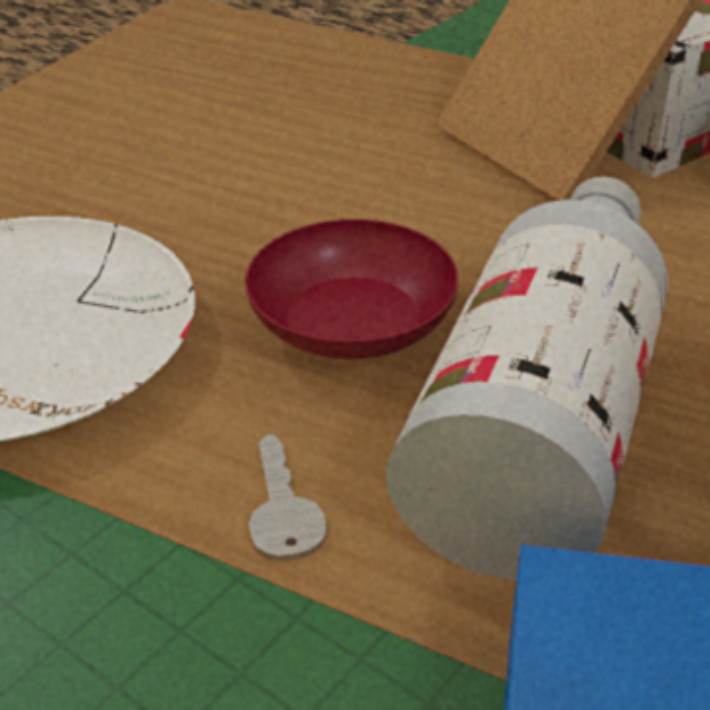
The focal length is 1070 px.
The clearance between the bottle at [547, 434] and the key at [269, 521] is 29 millimeters.
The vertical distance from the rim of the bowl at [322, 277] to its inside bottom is 20 millimeters.
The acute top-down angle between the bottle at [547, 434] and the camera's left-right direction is 69°.
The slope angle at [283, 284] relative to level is 42°.
